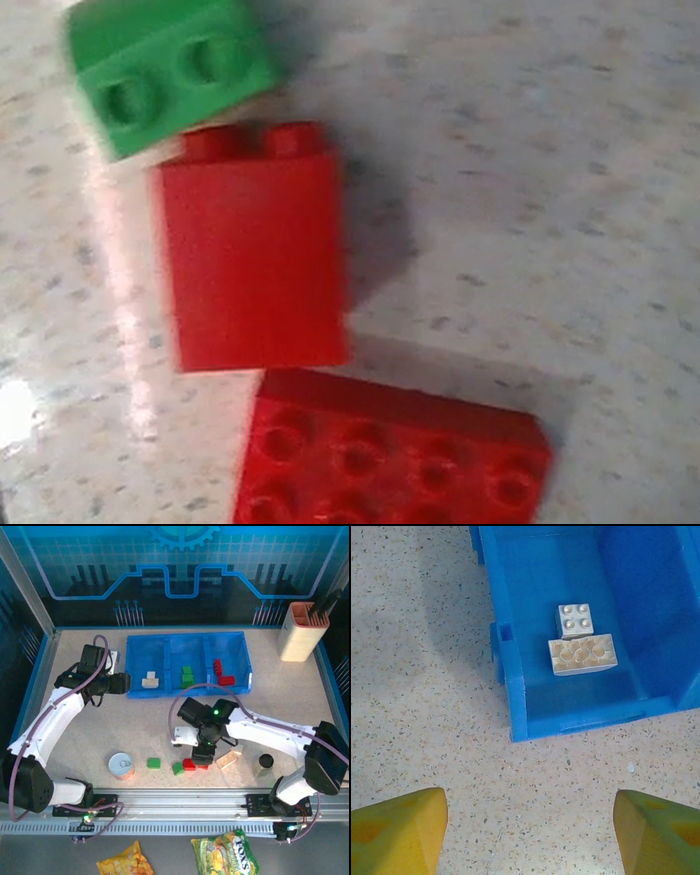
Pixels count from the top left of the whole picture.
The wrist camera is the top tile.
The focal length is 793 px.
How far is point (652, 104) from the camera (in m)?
0.163
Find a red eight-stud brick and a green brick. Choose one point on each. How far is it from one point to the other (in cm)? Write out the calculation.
Red eight-stud brick: at (392, 470), depth ~ 16.4 cm
Green brick: at (170, 47), depth ~ 13.3 cm
Offset in the image plane ~ 8.7 cm
Depth offset = 16.4 - 13.3 = 3.1 cm
Straight-line distance = sqrt(offset in the image plane**2 + depth offset**2) = sqrt(8.7**2 + 3.1**2) = 9.2 cm
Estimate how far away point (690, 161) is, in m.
0.166
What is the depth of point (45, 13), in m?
0.158
